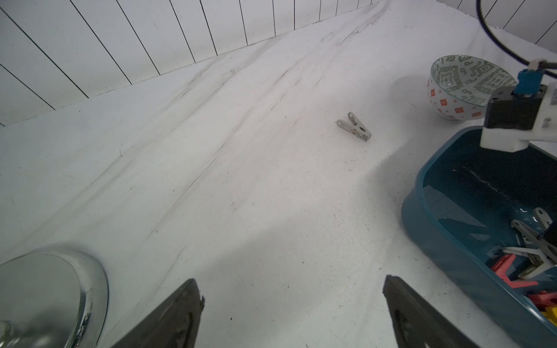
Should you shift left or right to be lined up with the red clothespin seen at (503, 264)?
From what I can see, right.
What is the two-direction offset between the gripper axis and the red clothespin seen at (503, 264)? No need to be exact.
You'd move 0.23 metres right and 0.09 metres down.
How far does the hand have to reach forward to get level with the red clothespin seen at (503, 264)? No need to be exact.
Estimated 0.08 metres.
